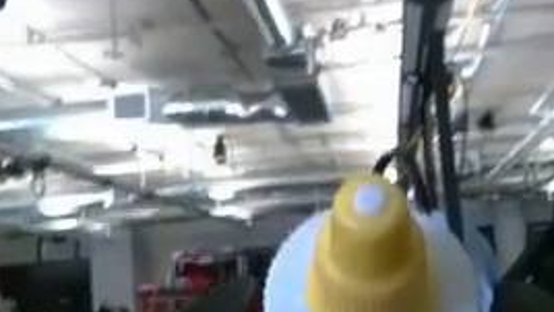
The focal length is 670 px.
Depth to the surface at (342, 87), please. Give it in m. 4.61 meters
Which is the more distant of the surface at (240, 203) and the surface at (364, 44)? The surface at (240, 203)
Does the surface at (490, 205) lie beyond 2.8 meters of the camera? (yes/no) Yes
